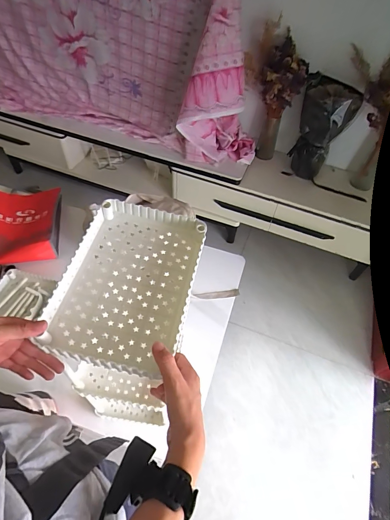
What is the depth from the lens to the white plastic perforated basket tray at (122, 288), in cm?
51.1
